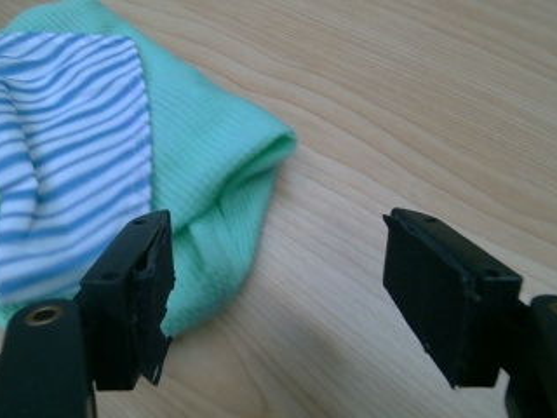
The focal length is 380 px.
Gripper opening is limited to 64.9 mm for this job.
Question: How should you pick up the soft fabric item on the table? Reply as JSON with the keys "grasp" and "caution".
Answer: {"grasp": "pinch a raised fold or edge between the fingers", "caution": "lift slowly so the fabric does not slip or snag"}

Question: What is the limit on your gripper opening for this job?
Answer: The gripper opening is limited to 64.9 mm.

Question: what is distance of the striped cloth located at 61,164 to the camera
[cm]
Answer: about 13.7 cm

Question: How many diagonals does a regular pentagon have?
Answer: A regular pentagon has five diagonals.

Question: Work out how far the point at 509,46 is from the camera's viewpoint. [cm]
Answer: about 22.2 cm

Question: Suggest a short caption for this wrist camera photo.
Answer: Folded fabric beside an open gripper

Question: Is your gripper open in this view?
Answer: Yes, the two black jaws are apart with a gap between them.

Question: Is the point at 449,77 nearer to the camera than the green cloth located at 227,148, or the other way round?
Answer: the green cloth located at 227,148

